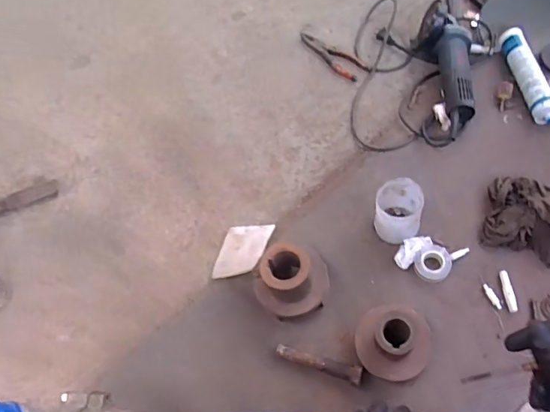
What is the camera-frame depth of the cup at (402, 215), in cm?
77.5
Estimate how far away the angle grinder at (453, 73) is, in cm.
93.9
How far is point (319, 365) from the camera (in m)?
0.698
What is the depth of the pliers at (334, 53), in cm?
103.6
